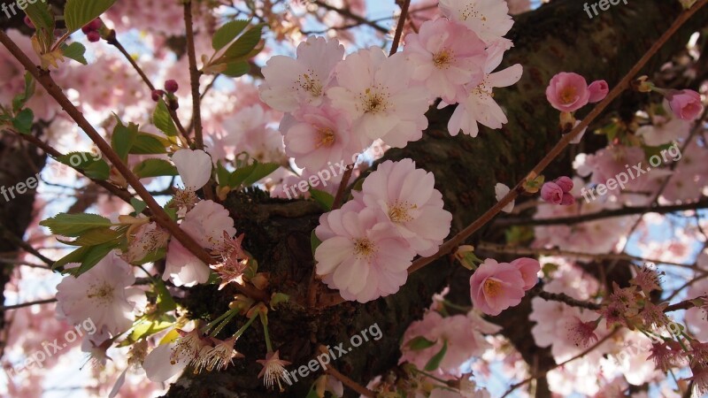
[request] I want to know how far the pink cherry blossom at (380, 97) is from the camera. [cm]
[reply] It's 29.6 centimetres away.
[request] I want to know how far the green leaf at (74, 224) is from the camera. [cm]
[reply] It's 29.0 centimetres away.
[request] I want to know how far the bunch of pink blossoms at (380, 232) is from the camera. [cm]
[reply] It's 29.7 centimetres away.
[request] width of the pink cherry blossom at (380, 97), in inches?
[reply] Around 1.6 inches, I'd say.
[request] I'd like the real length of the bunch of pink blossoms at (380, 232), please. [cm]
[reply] That's around 5.8 centimetres.
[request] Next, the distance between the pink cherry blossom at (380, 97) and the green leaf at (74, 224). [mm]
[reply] Just about 122 millimetres.
